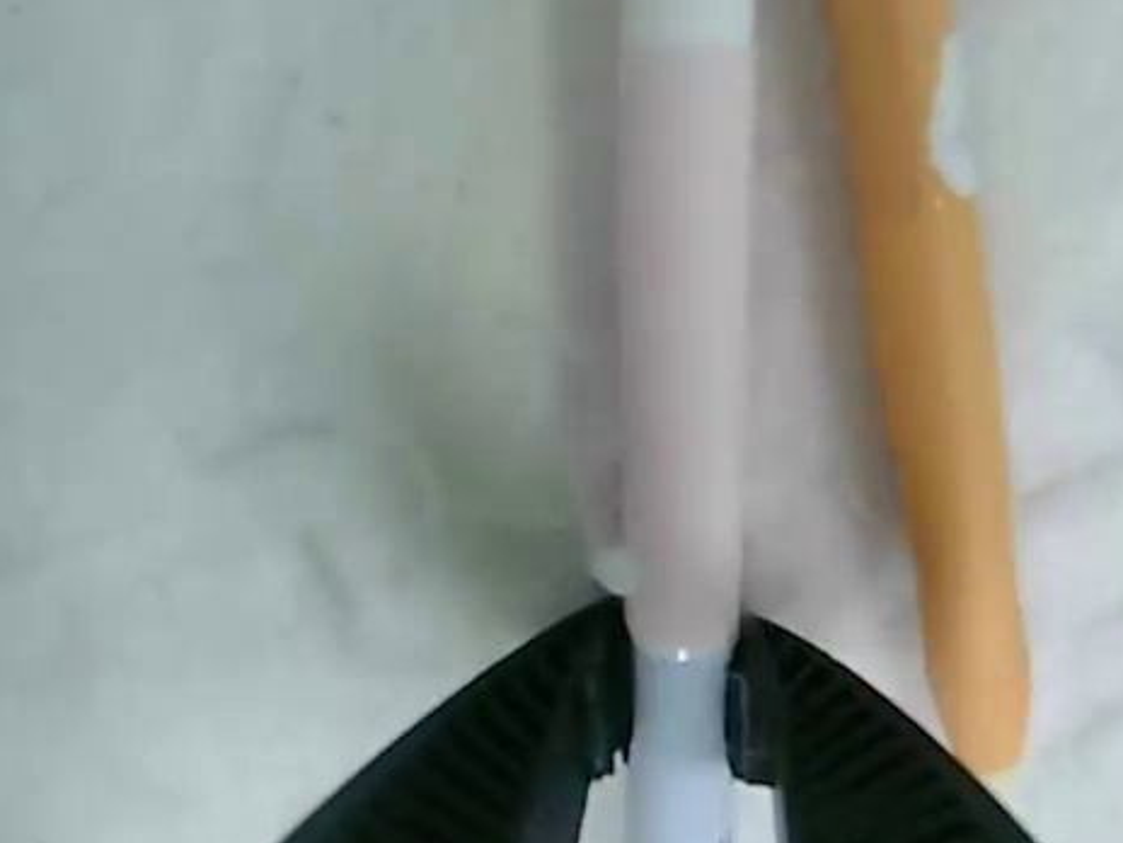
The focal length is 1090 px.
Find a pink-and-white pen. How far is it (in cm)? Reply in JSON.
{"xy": [681, 340], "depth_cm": 12.4}
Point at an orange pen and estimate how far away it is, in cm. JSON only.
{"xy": [928, 437], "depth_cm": 12.5}
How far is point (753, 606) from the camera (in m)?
0.147
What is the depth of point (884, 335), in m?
0.123
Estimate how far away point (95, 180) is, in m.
0.120
